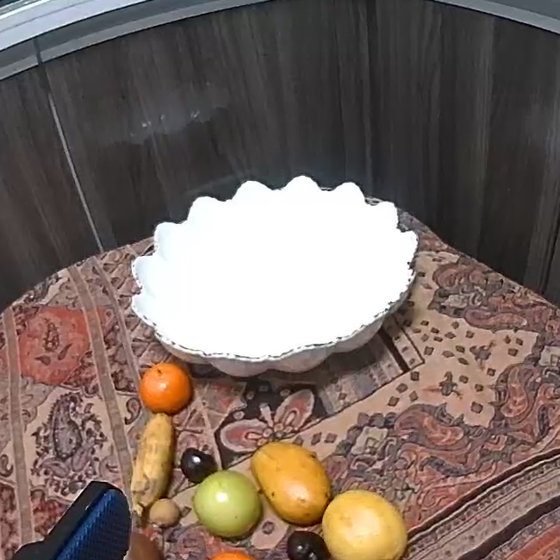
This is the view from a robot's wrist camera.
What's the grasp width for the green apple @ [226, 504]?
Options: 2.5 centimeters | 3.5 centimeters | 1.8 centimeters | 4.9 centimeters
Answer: 4.9 centimeters
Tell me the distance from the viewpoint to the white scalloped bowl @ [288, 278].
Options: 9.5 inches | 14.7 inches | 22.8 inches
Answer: 22.8 inches
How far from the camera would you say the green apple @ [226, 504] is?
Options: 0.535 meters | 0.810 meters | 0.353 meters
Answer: 0.353 meters
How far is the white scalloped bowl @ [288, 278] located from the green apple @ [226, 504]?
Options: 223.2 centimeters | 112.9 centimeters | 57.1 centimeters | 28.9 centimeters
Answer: 28.9 centimeters
